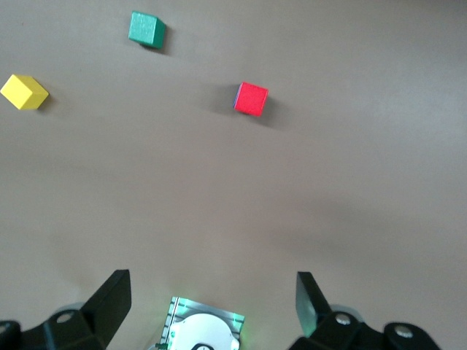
For the block at 147,27, the width is 0.061 meters.
Seen from the camera, the block at 147,27 lies at a depth of 0.516 meters.
A straight line from the block at 147,27 to the yellow cube at 22,90 would be 0.287 meters long.
